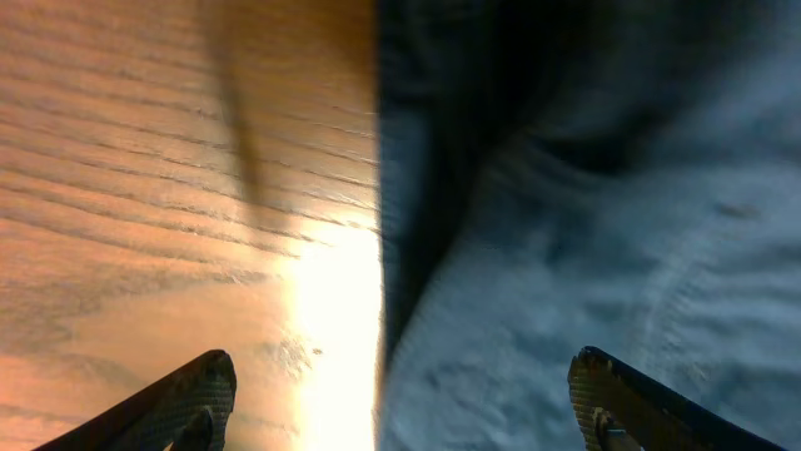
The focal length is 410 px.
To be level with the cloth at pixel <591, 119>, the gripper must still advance 5.3 centimeters.
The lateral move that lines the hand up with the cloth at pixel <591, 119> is 5.7 centimeters to the right.
